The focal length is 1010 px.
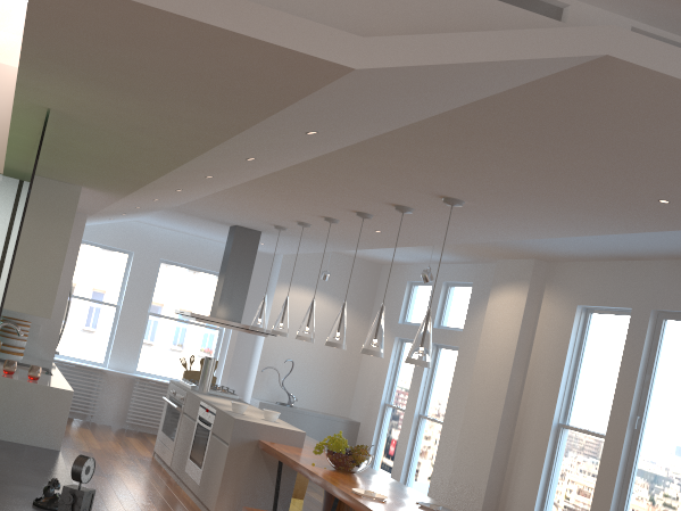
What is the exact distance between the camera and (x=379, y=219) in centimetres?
744

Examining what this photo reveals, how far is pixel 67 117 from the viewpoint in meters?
4.46

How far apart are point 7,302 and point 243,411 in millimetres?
2239

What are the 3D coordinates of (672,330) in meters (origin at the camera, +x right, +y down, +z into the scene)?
(2.40, 0.55, 7.51)

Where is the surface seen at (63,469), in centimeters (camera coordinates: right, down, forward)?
(-180, 139, 641)

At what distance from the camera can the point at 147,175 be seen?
5.84 metres

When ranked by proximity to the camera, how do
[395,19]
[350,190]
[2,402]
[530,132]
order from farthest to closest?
[2,402], [350,190], [530,132], [395,19]

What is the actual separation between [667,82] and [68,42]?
1.84m

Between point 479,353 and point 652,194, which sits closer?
point 652,194

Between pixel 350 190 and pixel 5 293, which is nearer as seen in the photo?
pixel 5 293

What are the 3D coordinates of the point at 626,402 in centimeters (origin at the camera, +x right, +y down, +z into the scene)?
(212, 109, 766)

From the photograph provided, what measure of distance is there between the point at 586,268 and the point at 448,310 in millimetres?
2599

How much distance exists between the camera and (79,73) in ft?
11.5

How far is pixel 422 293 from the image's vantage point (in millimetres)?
11736

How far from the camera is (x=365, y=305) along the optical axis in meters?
12.8

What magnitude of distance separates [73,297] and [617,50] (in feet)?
33.1

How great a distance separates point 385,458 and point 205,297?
3.12 meters

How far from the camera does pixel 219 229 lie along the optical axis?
430 inches

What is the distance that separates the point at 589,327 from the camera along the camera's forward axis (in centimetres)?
855

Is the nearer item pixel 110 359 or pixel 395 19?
pixel 395 19

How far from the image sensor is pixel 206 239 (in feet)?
41.6

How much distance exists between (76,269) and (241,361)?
237 centimetres

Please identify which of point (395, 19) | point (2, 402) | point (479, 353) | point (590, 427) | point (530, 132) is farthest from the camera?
point (479, 353)
